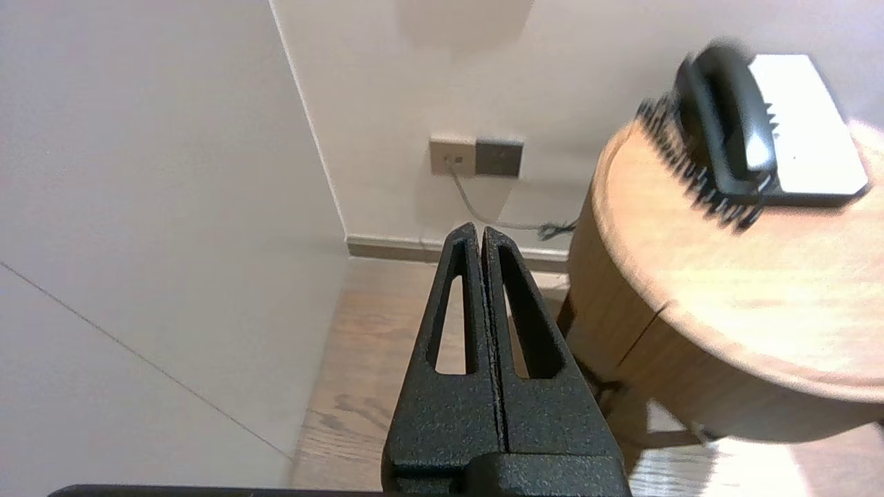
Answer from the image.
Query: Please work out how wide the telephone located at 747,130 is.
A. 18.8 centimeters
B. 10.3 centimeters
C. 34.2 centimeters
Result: A
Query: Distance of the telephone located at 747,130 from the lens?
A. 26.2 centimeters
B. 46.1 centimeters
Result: B
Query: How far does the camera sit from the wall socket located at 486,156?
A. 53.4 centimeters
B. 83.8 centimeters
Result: B
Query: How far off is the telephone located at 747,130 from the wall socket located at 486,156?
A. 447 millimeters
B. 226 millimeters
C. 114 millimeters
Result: A
